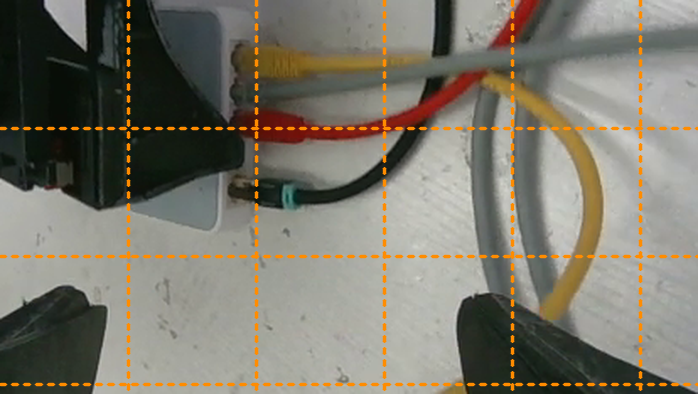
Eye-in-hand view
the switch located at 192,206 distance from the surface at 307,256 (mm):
58
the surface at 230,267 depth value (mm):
363
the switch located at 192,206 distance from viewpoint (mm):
338
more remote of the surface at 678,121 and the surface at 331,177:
surface at 331,177
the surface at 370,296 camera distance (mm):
320
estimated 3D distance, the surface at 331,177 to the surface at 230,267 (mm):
79
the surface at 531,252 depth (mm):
278
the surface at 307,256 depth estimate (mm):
335
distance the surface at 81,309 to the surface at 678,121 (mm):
198
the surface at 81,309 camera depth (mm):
130
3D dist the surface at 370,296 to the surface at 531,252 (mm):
76
